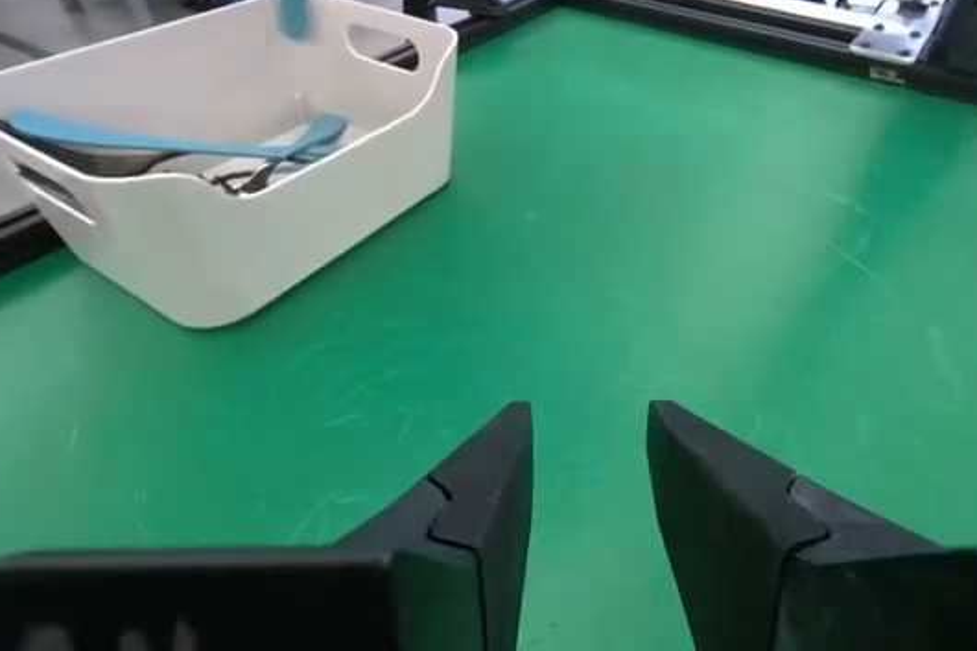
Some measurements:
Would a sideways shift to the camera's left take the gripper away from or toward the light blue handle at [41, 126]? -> toward
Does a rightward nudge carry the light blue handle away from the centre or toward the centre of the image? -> toward the centre
